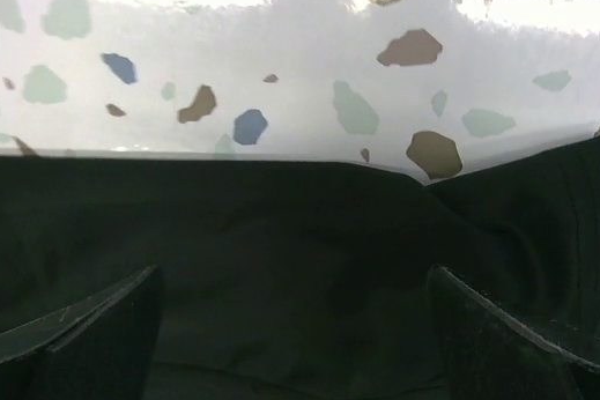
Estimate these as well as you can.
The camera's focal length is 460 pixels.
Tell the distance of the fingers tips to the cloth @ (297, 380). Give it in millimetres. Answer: 84
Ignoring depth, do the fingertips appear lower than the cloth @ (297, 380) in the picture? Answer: no
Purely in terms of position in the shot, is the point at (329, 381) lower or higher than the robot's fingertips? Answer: lower
